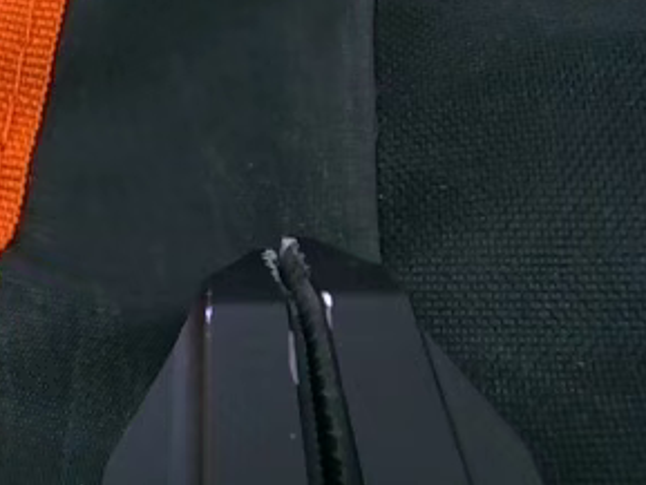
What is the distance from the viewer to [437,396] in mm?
71

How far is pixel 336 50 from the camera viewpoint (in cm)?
12.3

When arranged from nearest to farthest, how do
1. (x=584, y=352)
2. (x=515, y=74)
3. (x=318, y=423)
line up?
1. (x=318, y=423)
2. (x=584, y=352)
3. (x=515, y=74)

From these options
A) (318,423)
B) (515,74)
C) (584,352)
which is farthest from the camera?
(515,74)

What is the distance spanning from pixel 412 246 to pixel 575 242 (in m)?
0.018

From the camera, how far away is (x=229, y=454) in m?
0.062

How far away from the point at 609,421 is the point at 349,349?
0.035 metres

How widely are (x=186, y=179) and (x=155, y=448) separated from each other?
0.051 m

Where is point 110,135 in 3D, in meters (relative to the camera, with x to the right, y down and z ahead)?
(-0.028, -0.014, 0.114)

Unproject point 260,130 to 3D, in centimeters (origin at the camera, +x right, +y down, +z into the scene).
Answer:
(-0.8, -1.5, 11.4)

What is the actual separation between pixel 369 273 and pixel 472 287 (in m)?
0.019

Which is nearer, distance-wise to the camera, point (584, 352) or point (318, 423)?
point (318, 423)

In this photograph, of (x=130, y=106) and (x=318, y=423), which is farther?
(x=130, y=106)

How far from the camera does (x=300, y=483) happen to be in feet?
0.201

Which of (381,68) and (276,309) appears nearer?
(276,309)

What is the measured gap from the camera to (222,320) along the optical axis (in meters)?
0.076

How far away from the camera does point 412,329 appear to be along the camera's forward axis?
0.079 m

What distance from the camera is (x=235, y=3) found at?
0.399ft

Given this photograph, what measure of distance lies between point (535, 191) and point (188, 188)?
4.2 cm

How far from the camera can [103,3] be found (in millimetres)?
122

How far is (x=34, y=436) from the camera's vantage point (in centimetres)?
9.4

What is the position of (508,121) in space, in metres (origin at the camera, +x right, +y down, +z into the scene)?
(0.023, -0.016, 0.117)

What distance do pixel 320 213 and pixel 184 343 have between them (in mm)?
37
